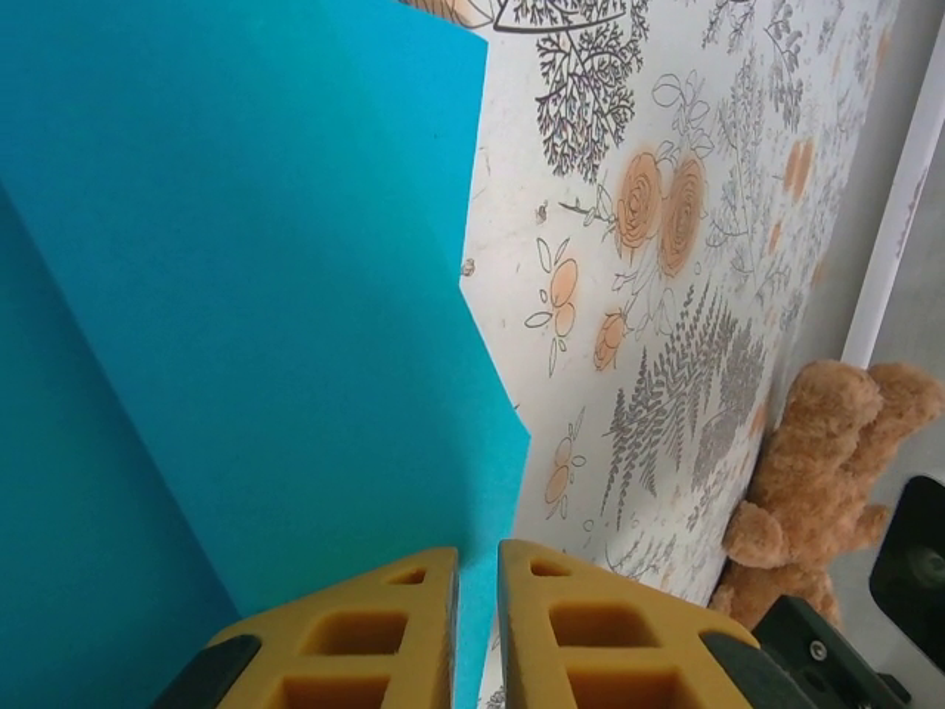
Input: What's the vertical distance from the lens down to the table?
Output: It's 2.5 inches up.
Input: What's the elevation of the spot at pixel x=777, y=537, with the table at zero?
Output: It's 1.4 inches up.
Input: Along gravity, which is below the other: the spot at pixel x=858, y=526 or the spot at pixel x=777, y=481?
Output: It's the spot at pixel x=777, y=481.
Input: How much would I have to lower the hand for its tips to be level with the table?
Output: The tips are 0.9 inches up.
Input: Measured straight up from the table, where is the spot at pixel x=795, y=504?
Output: It's 1.6 inches up.
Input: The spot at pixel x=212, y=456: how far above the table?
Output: Its height is 0.0 inches.
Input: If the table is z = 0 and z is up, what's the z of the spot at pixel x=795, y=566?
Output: Its height is 2.2 inches.
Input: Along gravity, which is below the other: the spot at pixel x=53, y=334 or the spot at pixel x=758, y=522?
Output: The spot at pixel x=53, y=334 is lower.
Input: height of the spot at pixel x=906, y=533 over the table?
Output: Its height is 3.1 inches.
